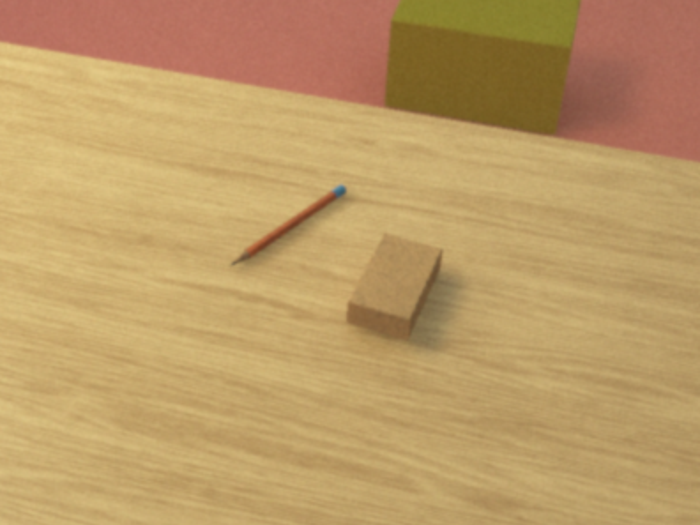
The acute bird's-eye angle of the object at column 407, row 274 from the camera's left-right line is 70°.
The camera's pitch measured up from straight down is 48°.
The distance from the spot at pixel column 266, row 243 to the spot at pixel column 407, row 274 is 10.8 centimetres.
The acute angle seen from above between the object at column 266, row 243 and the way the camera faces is 38°.
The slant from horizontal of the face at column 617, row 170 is 0°.
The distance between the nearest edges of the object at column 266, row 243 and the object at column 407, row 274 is 6.2 centimetres.
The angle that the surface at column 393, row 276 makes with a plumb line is 90°.
